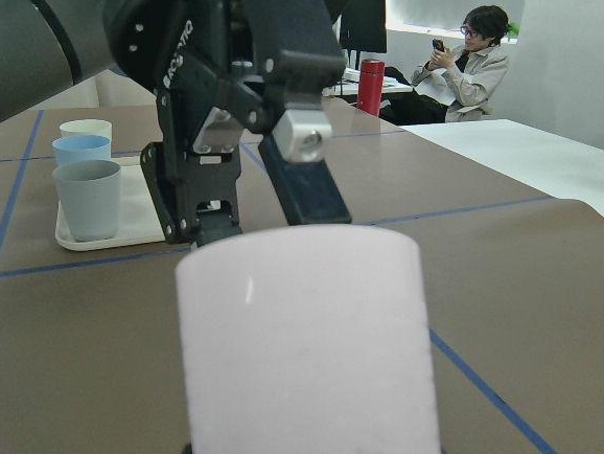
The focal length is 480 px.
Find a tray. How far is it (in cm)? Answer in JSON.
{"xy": [138, 219], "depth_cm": 64.6}
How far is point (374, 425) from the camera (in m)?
0.120
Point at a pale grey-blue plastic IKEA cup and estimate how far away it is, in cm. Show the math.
Location: (87, 184)
Edges: (85, 161), (95, 239)
Apparent size = √((95 - 85)² + (239 - 161)²) = 79 px
Real size ≈ 9.8 cm
Distance from the camera = focal length · real size / apparent size = 480 · 9.8 / 79 = 59.5 cm
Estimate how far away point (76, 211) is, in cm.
56.0
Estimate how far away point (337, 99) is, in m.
1.422
